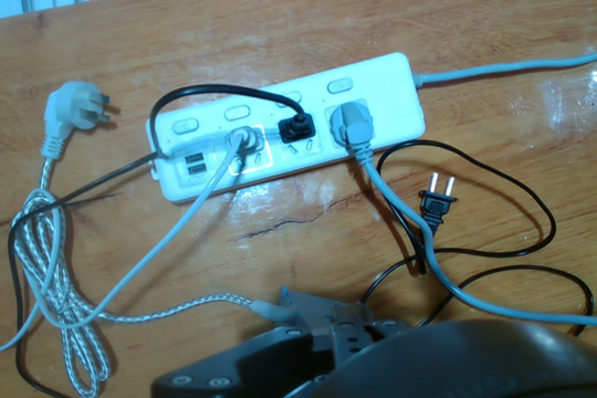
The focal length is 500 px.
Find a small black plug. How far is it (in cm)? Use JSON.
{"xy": [436, 205], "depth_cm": 40.6}
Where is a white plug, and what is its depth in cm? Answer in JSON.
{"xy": [76, 101], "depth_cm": 39.3}
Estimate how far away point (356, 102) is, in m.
0.38
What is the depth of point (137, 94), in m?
0.42
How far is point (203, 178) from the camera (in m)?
0.40
